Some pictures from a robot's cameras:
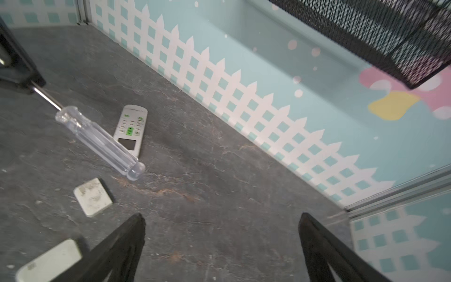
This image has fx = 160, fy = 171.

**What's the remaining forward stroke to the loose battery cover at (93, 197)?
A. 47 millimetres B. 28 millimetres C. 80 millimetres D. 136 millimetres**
D

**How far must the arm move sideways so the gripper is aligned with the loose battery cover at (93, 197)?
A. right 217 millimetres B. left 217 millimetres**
B

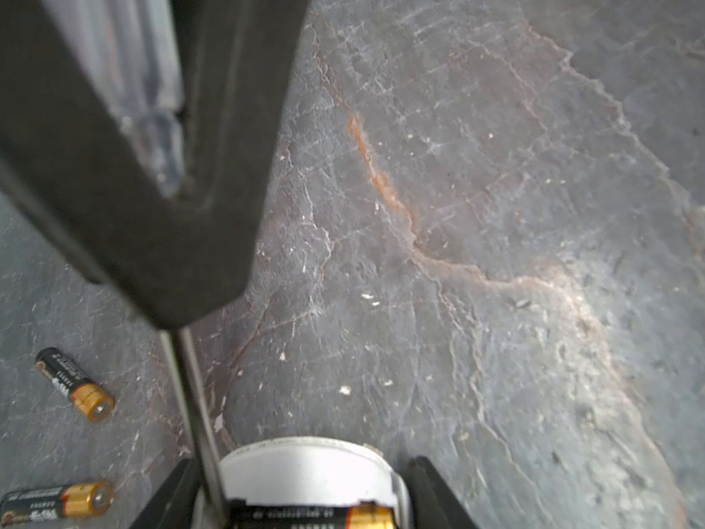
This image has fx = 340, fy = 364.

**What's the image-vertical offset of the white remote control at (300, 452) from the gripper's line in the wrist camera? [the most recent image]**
Up 8 millimetres

